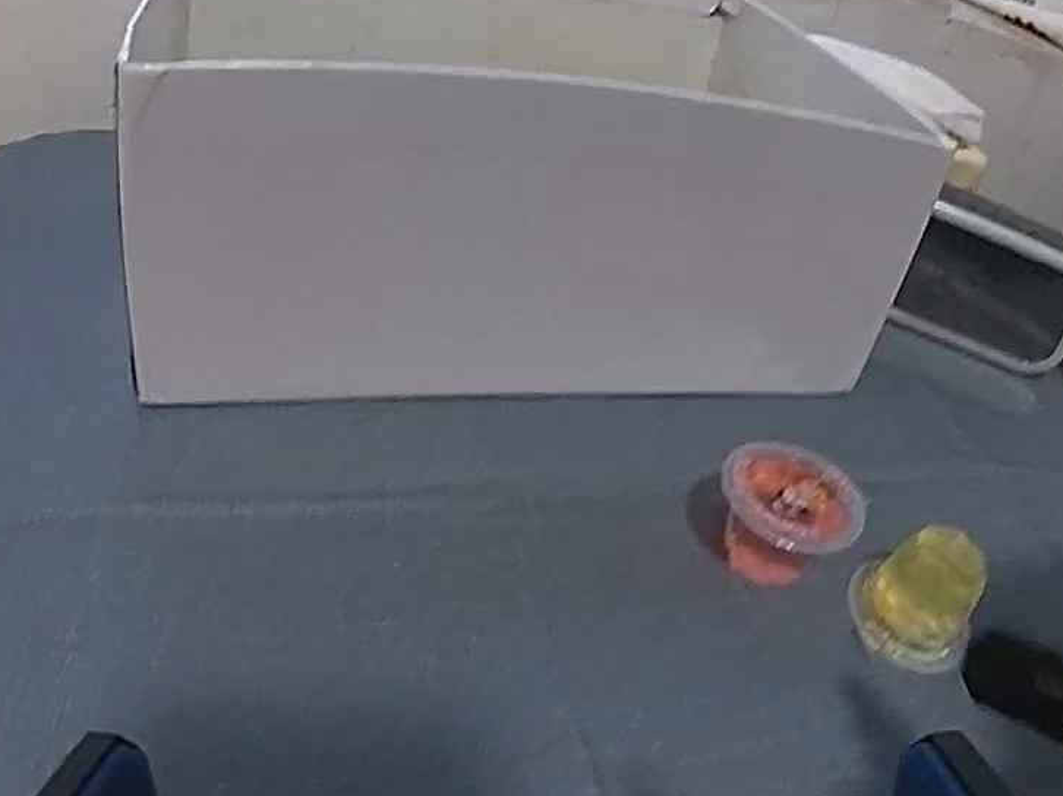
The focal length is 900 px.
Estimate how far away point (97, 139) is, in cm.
43.8
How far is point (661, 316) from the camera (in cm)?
31.3
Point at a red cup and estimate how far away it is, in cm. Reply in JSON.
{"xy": [788, 511], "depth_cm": 26.0}
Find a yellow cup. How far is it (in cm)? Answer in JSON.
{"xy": [920, 596], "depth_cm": 26.0}
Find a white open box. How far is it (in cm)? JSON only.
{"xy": [502, 212], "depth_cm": 26.8}
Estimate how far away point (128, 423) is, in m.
0.278
